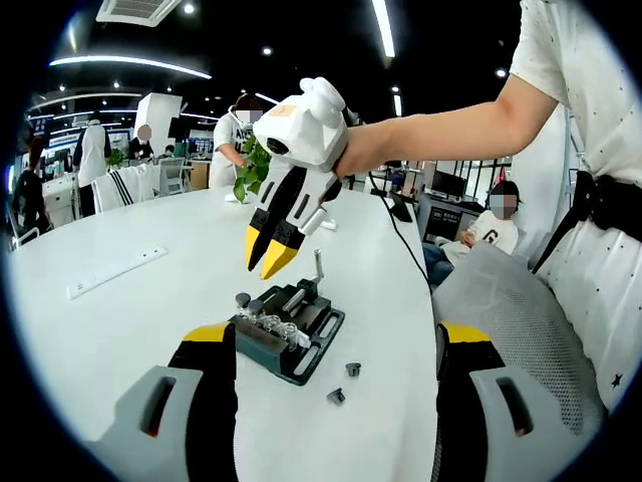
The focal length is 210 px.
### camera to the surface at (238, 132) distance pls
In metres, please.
Roughly 1.445 m

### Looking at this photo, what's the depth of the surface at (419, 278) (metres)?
Roughly 0.486 m

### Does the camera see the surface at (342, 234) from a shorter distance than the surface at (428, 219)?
Yep

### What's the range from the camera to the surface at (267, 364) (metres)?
Roughly 0.198 m

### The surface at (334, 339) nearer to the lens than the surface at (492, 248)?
Yep

